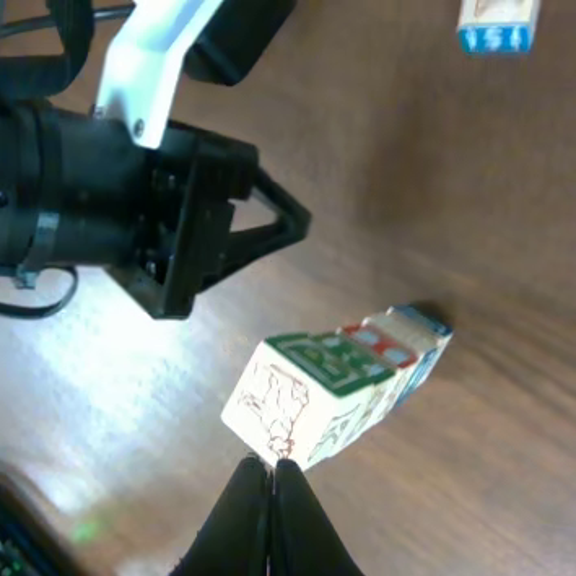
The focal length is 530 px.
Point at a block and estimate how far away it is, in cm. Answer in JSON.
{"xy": [488, 23], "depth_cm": 23.5}
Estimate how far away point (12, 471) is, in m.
0.456
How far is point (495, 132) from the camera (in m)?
0.263
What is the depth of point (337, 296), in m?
0.306
